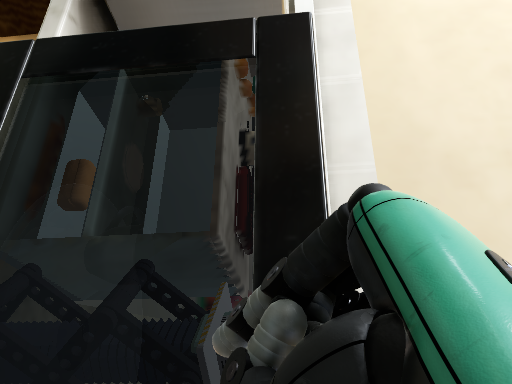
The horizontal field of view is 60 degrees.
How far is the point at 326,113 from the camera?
1205mm

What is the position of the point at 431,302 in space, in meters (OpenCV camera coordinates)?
(0.035, 0.022, 0.089)

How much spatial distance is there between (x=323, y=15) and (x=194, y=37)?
46.65 inches

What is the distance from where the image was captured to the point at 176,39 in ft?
1.110

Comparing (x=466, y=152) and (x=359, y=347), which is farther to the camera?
(x=466, y=152)

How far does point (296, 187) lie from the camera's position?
0.259 m

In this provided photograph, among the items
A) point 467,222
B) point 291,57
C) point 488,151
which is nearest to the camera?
point 291,57

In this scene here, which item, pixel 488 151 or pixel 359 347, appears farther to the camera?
pixel 488 151

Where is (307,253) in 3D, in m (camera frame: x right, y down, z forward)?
(0.018, 0.021, 0.152)

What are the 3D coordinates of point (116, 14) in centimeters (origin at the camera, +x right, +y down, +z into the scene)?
(-19.6, -24.9, 62.0)

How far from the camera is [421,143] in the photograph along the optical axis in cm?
111.9

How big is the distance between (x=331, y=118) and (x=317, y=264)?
3.557 ft

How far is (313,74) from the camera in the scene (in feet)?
0.993

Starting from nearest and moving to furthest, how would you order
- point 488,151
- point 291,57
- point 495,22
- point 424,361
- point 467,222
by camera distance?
point 424,361 → point 291,57 → point 467,222 → point 488,151 → point 495,22

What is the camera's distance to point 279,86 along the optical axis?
0.301 meters

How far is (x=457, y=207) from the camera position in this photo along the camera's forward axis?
1.020 meters

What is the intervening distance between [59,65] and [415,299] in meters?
0.332

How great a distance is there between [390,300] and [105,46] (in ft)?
1.044

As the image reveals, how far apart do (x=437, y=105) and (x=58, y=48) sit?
104.6 cm

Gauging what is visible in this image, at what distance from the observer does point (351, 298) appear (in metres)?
0.182

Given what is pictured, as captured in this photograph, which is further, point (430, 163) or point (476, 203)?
point (430, 163)

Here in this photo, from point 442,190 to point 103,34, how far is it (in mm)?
902

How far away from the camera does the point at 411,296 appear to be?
93 mm
